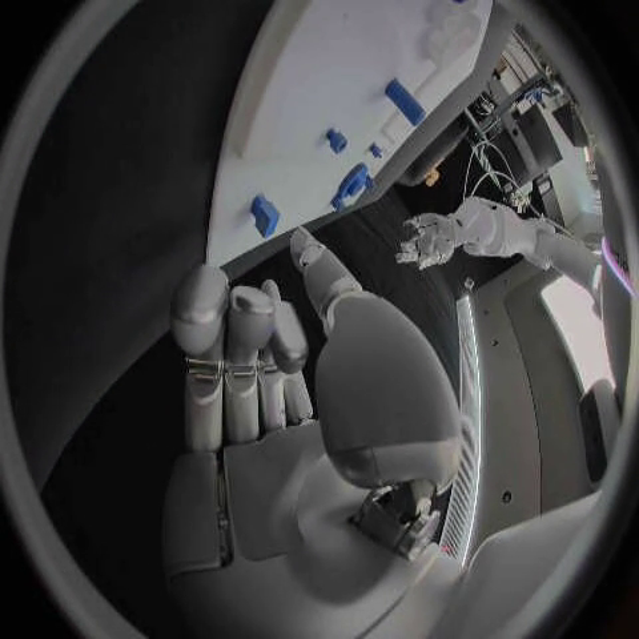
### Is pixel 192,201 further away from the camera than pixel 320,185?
No

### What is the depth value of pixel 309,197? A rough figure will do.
By my estimate, pixel 309,197 is 22 centimetres from the camera.

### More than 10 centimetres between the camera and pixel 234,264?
Yes

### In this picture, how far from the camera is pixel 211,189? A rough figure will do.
The range from the camera to pixel 211,189 is 10 centimetres.

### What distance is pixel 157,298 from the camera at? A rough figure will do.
The estimated depth of pixel 157,298 from the camera is 12 centimetres.

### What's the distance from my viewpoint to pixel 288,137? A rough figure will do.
The distance from the camera to pixel 288,137 comes out to 9 centimetres.

